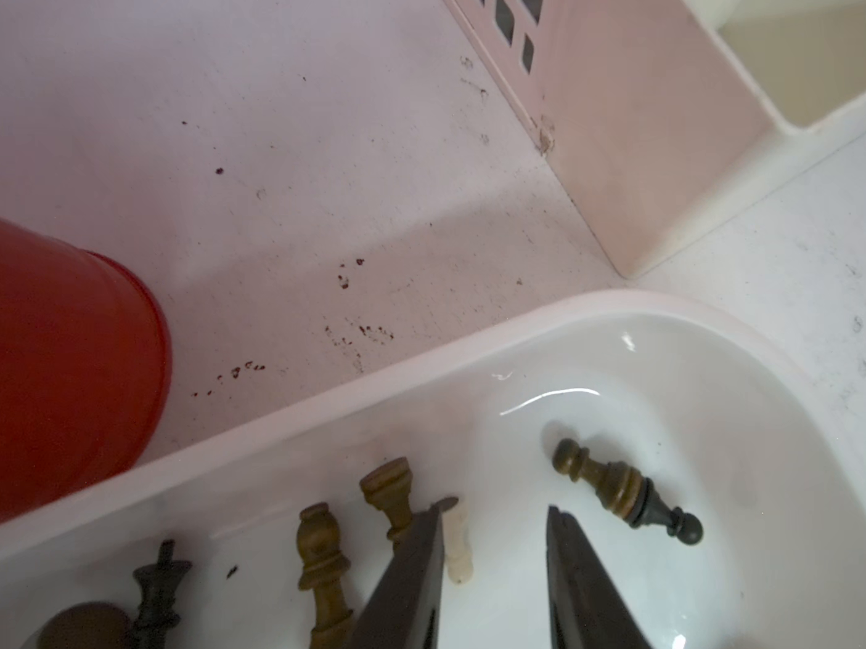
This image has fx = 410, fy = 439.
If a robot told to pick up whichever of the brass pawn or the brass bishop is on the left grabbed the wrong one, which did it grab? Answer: The brass pawn.
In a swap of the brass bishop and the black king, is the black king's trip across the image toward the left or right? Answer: Right.
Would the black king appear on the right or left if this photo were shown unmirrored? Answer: Left.
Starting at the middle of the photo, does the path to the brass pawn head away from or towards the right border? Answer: Towards.
